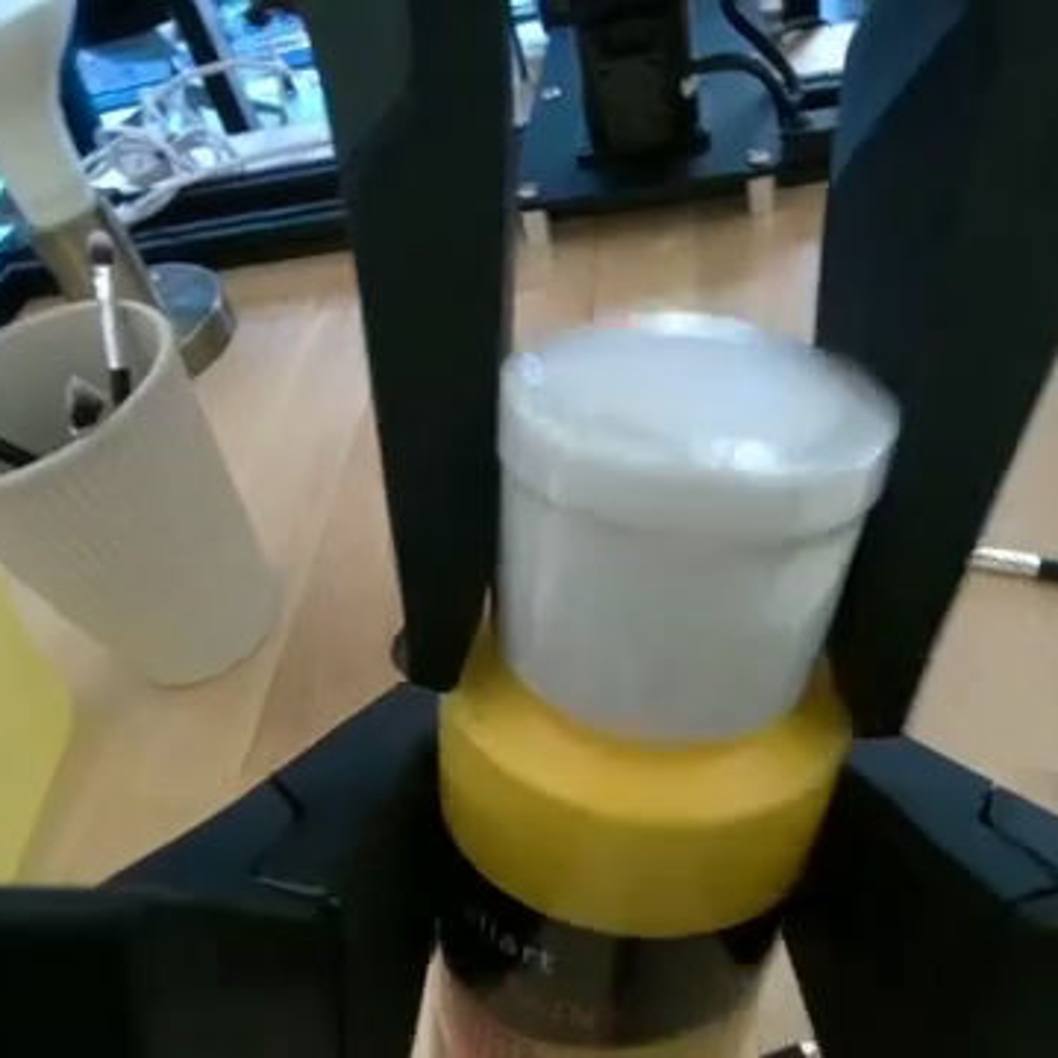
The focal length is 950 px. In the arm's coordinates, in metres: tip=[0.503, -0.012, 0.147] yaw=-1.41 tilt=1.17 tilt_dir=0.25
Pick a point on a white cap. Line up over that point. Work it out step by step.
White cap: at (692, 504)
Where the gripper would land: (595, 704)
Error right in the image ≈ 0.011 m
Error up in the image ≈ -0.024 m, after correcting for the viewing angle (in raw pixels, the point is above the landing spot)
Image right, in the arm's axes = (cos(yaw), sin(yaw)) = (cos(-1.41), sin(-1.41)) = (0.160, -0.987)
Image up, in the arm's axes = (-sin(yaw), cos(yaw)) = (0.987, 0.160)
Move = error right · image right + error up · image up = 0.011 · (0.160, -0.987) + (-0.024) · (0.987, 0.160) = (-0.022, -0.015) m
Target = tip + move = (0.503, -0.012) + (-0.022, -0.015) = (0.481, -0.027) m
Length of the move = √((-0.022)² + (-0.015)²) = 0.027 m
Lined up before the move (within 0.02 m)? 0.027 ≥ 0.02, so no
